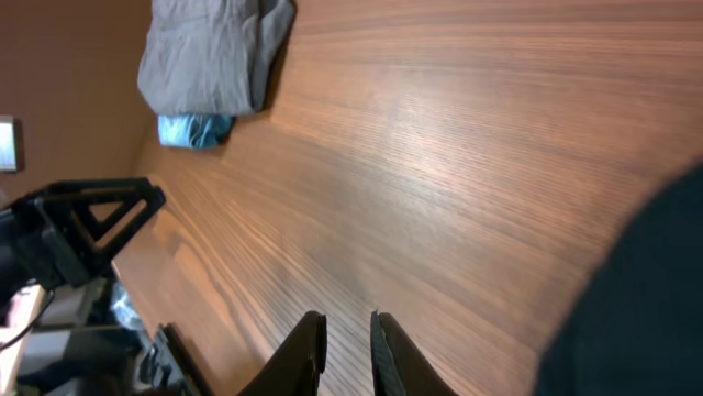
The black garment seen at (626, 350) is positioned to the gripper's right.
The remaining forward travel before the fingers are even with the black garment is 8 centimeters.
